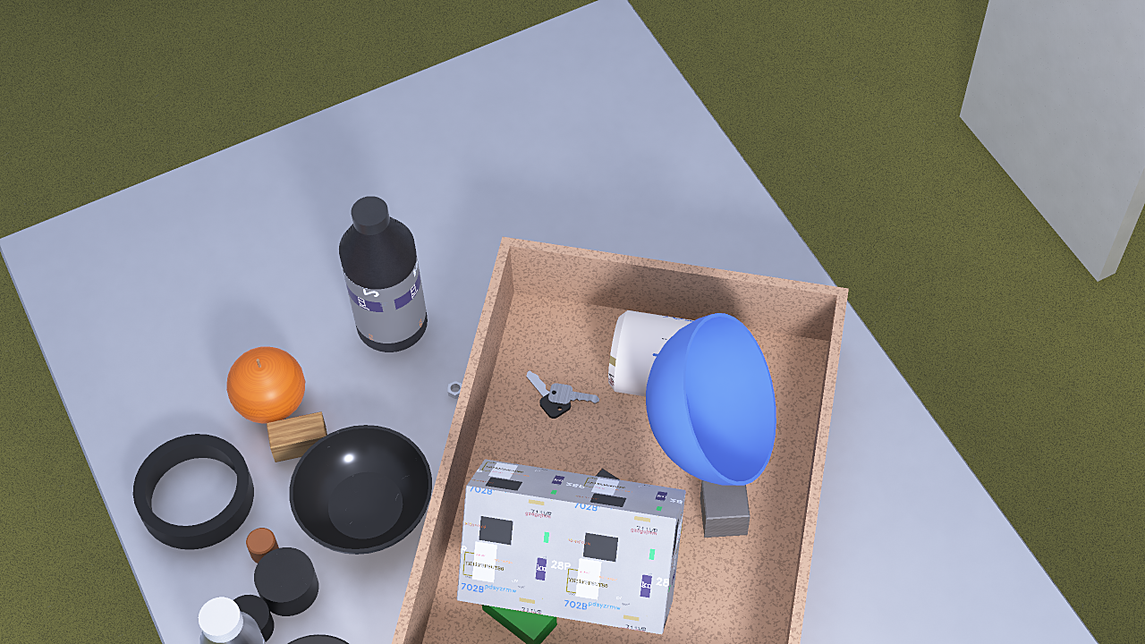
camera to the box at [570, 546] longer than camera to the surface at [1132, 502]? Return a boolean.
=> false
What is the depth value of the surface at [643, 272]? Tell me briefly.
=> 1.49 m.
Does the block at [295, 436] fall at a range of less than 2 m from the camera? Return a boolean.
=> true
